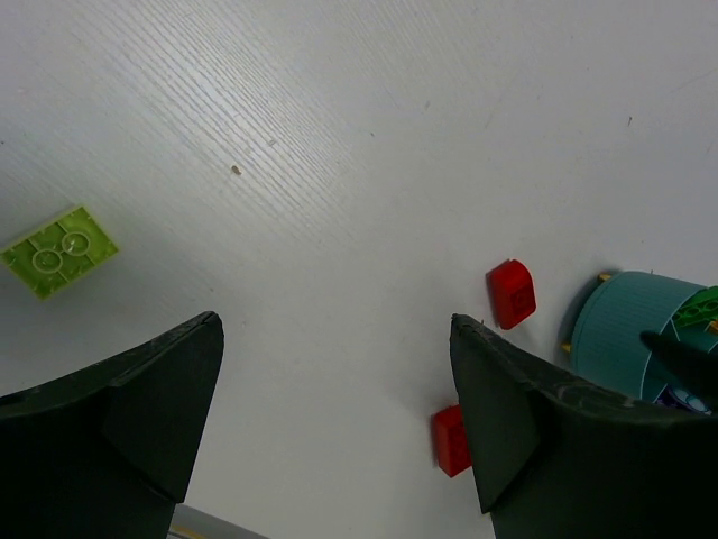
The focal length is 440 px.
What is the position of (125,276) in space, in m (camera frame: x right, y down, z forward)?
(-0.136, 0.002, 0.264)

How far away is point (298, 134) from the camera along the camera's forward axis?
0.956 ft

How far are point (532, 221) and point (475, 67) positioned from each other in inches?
6.11

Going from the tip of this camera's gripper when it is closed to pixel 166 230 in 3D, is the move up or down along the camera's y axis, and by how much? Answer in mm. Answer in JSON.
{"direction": "up", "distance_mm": 43}

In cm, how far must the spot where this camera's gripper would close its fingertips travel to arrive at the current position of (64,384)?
8.2

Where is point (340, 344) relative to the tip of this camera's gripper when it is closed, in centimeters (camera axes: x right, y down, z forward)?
(-0.3, 3.9, 20.2)

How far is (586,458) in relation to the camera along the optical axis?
6.2 cm

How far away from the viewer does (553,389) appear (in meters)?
0.083

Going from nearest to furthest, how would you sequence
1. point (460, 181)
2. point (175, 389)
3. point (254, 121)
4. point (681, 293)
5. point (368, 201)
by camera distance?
point (175, 389), point (254, 121), point (368, 201), point (460, 181), point (681, 293)

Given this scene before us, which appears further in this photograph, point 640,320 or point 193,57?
point 640,320

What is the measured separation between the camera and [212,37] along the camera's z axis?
0.252m

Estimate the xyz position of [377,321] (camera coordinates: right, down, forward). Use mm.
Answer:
(22, 39, 363)

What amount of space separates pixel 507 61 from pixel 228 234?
264 millimetres

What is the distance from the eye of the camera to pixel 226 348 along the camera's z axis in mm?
307

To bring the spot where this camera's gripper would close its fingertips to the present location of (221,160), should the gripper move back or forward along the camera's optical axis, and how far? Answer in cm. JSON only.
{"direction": "forward", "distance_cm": 12.3}

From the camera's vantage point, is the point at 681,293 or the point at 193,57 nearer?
the point at 193,57

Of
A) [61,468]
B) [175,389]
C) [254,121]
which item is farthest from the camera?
[254,121]

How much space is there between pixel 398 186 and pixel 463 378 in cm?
23.0

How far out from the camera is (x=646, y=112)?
1.508ft

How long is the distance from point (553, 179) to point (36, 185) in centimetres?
40.9

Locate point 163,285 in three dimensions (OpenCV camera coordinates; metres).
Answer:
(-0.118, 0.008, 0.276)

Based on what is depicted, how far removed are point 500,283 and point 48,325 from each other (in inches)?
13.56

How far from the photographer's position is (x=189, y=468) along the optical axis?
122 mm

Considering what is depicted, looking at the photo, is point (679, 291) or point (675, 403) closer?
point (679, 291)

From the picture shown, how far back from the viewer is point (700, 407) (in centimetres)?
43.5

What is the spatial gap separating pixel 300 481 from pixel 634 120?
1.581 feet

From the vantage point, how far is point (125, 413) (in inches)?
3.40
